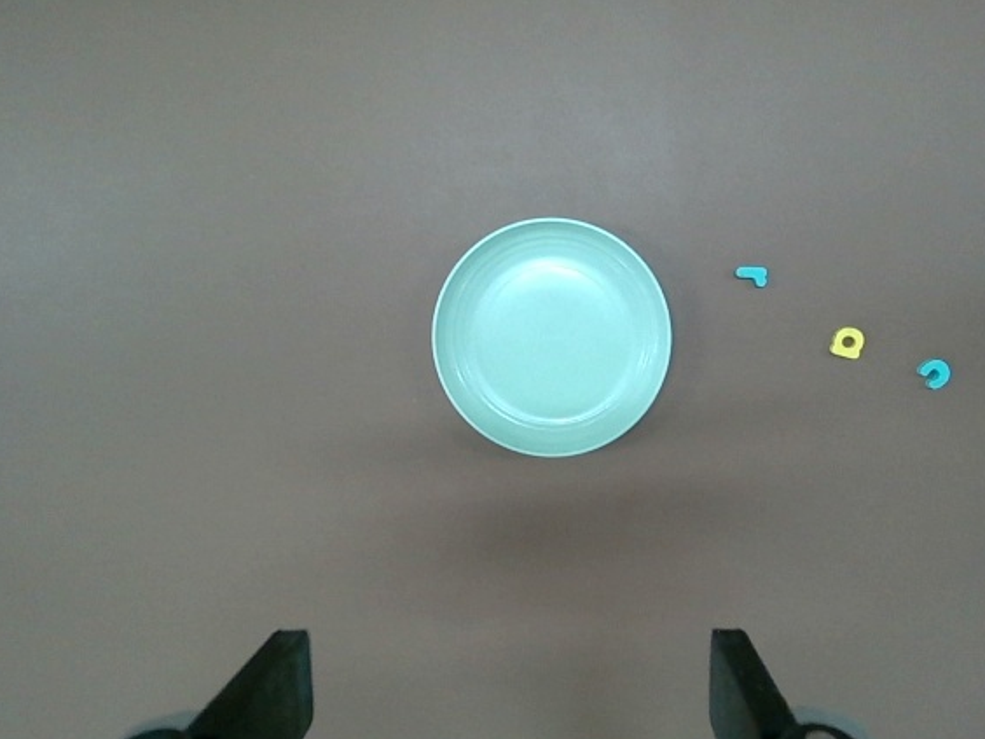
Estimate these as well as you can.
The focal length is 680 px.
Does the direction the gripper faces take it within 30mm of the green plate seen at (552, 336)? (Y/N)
N
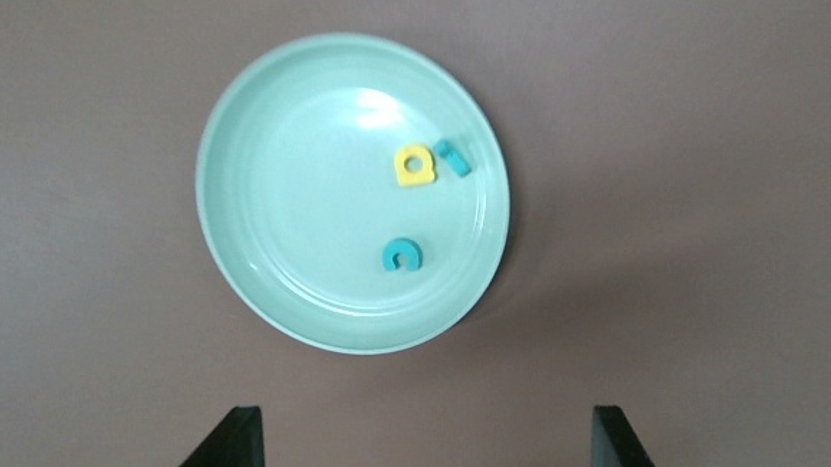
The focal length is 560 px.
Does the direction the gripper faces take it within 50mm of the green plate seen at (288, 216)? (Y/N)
N
